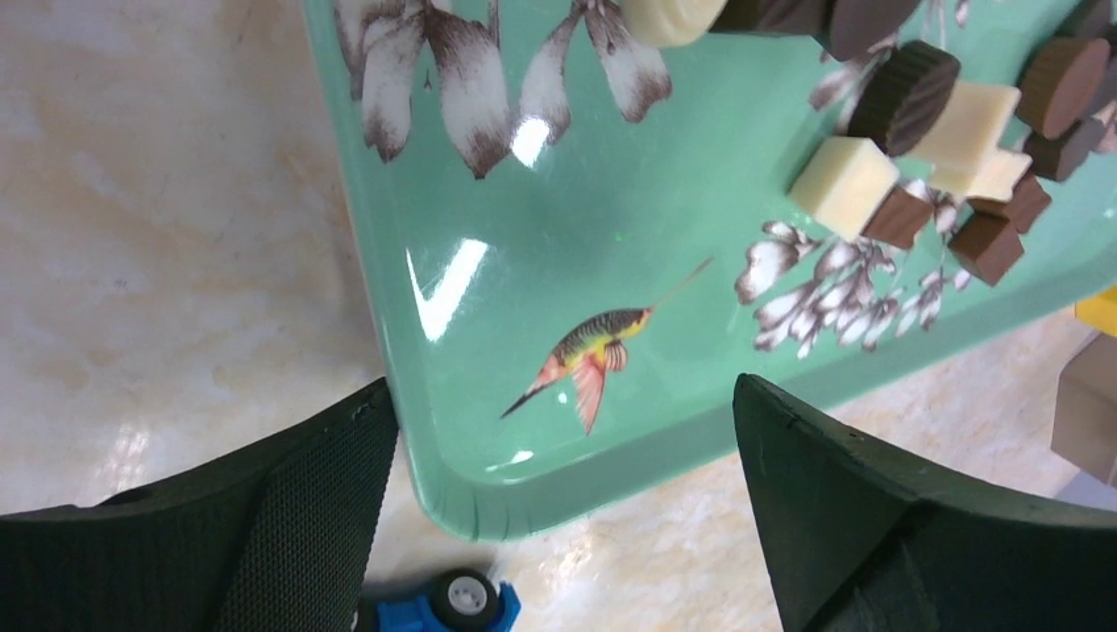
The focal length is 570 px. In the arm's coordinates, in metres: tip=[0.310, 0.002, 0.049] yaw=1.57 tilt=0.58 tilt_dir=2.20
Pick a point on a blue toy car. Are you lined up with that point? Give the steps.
Blue toy car: pixel (448, 606)
Where the gripper would land: (523, 338)
Gap right in the image ≈ -0.036 m
Gap up in the image ≈ -0.101 m
Image right, in the arm's axes = (cos(yaw), sin(yaw)) = (cos(1.57), sin(1.57)) = (0.001, 1.000)
Image up, in the arm's axes = (-sin(yaw), cos(yaw)) = (-1.000, 0.001)
Move = gap right · image right + gap up · image up = -0.036 · (0.001, 1.000) + (-0.101) · (-1.000, 0.001) = (0.101, -0.036) m
New position = tip + move = (0.310, 0.002) + (0.101, -0.036) = (0.411, -0.034) m
Distance to move = √(0.101² + (-0.036)²) = 0.107 m
Lined up (within 0.02 m)? 0.107 ≥ 0.02, so no
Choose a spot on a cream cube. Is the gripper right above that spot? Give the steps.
Cream cube: pixel (844, 184)
Where the gripper would land: (523, 338)
Gap right in the image ≈ 0.098 m
Gap up in the image ≈ 0.039 m
Image right, in the arm's axes = (cos(yaw), sin(yaw)) = (cos(1.57), sin(1.57)) = (0.001, 1.000)
Image up, in the arm's axes = (-sin(yaw), cos(yaw)) = (-1.000, 0.001)
Move = gap right · image right + gap up · image up = 0.098 · (0.001, 1.000) + 0.039 · (-1.000, 0.001) = (-0.039, 0.098) m
New position = tip + move = (0.310, 0.002) + (-0.039, 0.098) = (0.271, 0.100) m
Distance to move = √((-0.039)² + 0.098²) = 0.105 m
Lined up (within 0.02 m)? 0.105 ≥ 0.02, so no
